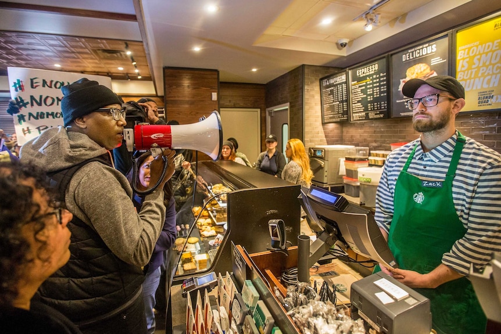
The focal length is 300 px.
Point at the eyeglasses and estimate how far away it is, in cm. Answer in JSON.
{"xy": [425, 101], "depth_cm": 119.7}
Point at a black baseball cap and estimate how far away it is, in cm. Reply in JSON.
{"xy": [435, 84], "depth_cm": 115.0}
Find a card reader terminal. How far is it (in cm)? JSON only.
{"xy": [199, 283], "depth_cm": 102.6}
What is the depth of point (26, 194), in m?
0.54
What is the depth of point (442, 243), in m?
1.09
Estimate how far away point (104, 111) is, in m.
0.95
